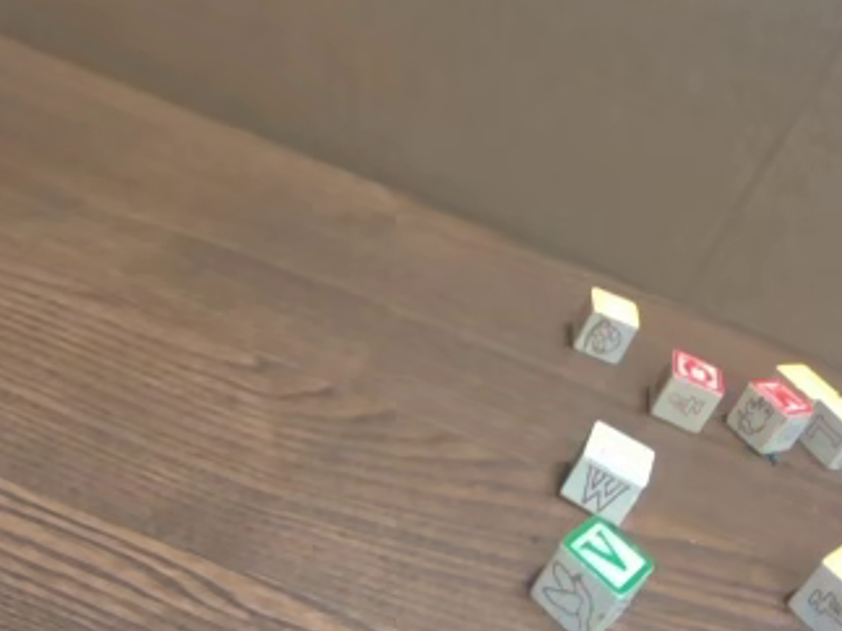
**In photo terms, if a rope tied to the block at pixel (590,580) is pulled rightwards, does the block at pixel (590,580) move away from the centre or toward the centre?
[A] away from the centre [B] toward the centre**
[A]

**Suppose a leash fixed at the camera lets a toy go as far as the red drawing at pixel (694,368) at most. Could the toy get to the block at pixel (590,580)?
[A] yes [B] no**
[A]

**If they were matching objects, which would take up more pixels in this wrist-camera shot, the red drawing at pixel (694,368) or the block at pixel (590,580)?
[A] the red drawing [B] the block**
[B]

